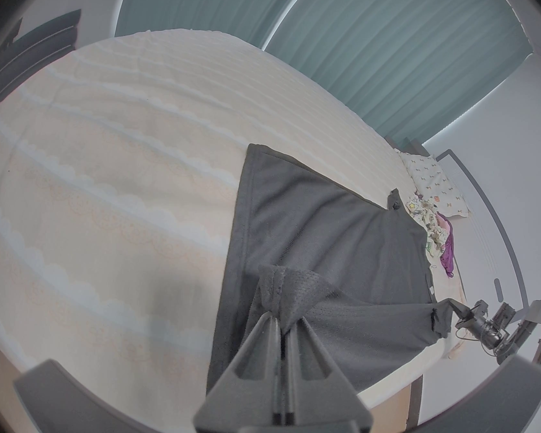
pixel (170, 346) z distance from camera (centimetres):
8
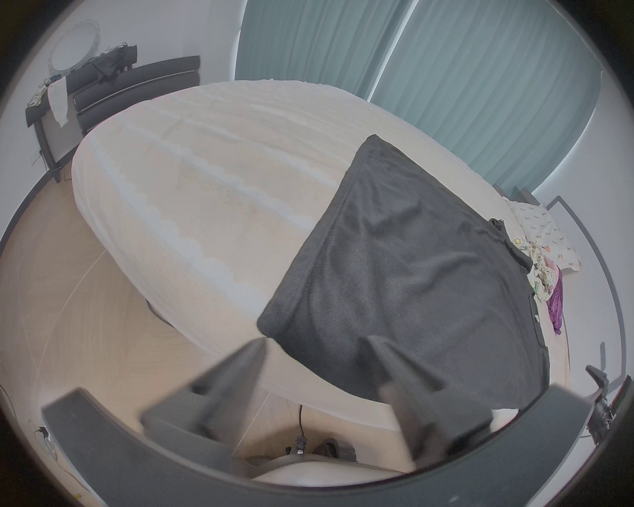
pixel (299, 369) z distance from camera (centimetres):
10
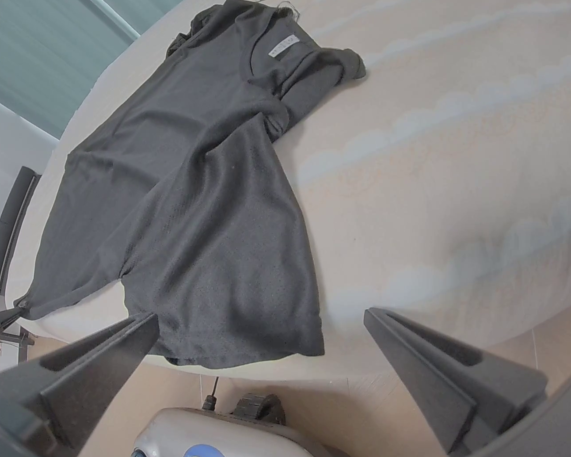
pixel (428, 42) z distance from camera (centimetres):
12
